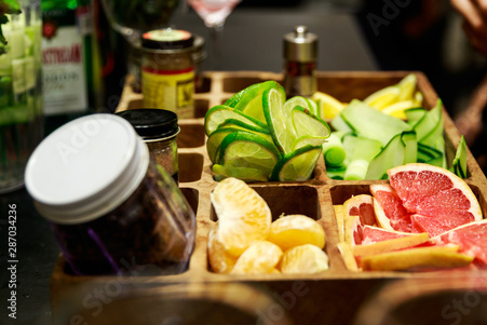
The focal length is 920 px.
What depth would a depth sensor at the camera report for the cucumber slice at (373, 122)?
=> 0.842 meters.
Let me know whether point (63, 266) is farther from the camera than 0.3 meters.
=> Yep.
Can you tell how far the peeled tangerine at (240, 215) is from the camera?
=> 0.607 meters.
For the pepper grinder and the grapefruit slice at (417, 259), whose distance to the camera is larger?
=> The pepper grinder.
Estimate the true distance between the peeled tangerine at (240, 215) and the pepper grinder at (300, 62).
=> 0.330 meters.
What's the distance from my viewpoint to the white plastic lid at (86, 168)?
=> 0.545 meters.
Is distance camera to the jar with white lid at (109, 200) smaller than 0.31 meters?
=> Nope.
